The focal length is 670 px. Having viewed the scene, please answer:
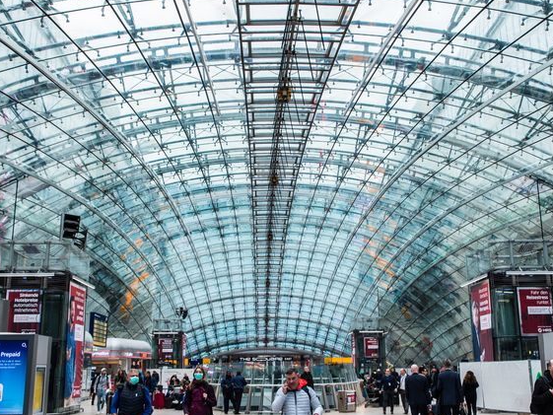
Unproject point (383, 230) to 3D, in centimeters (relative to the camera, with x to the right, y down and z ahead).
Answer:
(874, 184, 5457)

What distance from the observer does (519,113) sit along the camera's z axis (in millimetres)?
29965

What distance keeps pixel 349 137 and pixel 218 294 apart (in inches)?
1574

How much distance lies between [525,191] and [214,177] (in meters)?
20.1

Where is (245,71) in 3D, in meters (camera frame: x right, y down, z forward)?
(-1.20, -5.35, 26.38)

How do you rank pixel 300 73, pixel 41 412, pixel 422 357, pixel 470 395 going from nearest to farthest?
pixel 41 412 → pixel 470 395 → pixel 300 73 → pixel 422 357

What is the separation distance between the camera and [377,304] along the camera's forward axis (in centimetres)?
6711

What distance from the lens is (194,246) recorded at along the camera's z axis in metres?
60.8

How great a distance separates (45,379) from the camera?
15169 mm

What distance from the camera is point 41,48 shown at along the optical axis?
2368 centimetres

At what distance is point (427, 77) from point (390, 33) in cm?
508

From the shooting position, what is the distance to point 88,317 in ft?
118

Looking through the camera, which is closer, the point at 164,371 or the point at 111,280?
the point at 164,371

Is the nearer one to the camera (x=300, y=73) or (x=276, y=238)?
(x=300, y=73)

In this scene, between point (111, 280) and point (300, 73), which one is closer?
point (300, 73)

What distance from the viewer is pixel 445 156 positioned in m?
37.7

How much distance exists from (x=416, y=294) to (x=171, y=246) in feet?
73.0

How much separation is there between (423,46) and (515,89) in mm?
4949

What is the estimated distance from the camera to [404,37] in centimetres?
2501

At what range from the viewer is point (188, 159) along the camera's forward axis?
41.2 m

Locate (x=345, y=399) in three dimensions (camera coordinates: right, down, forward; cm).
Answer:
(284, 790, 2760)

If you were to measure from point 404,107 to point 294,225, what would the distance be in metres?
26.8

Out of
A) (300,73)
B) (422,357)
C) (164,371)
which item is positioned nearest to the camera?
(300,73)
